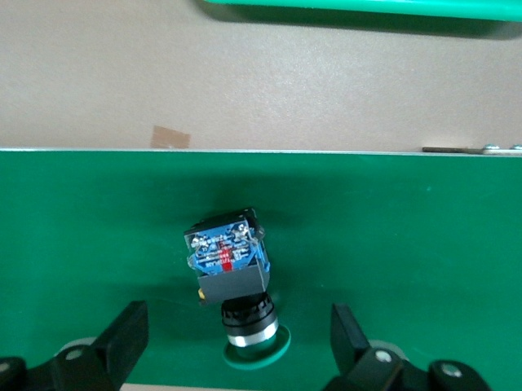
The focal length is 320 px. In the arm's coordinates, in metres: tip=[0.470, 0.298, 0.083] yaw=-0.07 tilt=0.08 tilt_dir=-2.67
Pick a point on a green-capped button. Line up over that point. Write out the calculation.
Green-capped button: pixel (232, 281)
Going straight down, the gripper lands at: (242, 311)
Offset right in the picture ≈ -0.002 m
Offset up in the picture ≈ 0.021 m
Picture right, in the arm's axes = (cos(yaw), sin(yaw)) = (cos(-0.07), sin(-0.07)) = (0.998, -0.070)
Picture up, in the arm's axes = (-sin(yaw), cos(yaw)) = (0.070, 0.998)
Move = offset right · picture right + offset up · picture up = -0.002 · (0.998, -0.070) + 0.021 · (0.070, 0.998) = (-0.001, 0.021) m
Target = tip + move = (0.470, 0.298) + (-0.001, 0.021) = (0.469, 0.319) m
Length of the move = √((-0.001)² + 0.021²) = 0.021 m
Already lined up (within 0.02 m)? 0.021 ≥ 0.02, so no
